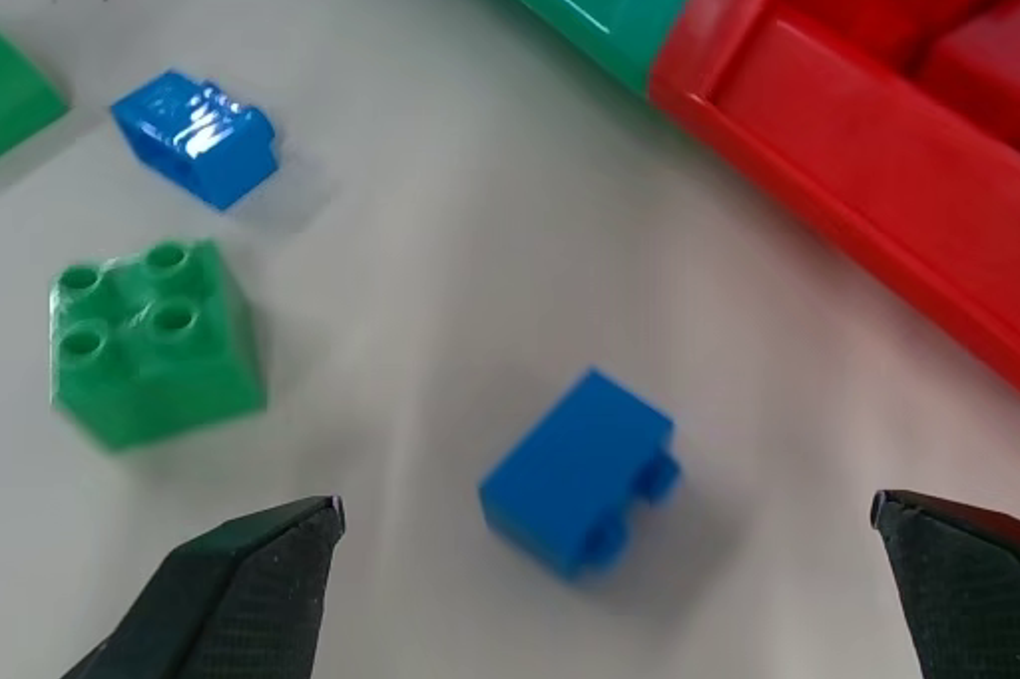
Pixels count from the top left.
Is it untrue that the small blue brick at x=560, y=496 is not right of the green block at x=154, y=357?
yes

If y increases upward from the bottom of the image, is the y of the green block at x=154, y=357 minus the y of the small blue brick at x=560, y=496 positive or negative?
positive

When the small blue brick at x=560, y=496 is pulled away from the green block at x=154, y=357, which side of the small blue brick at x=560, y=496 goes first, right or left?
right

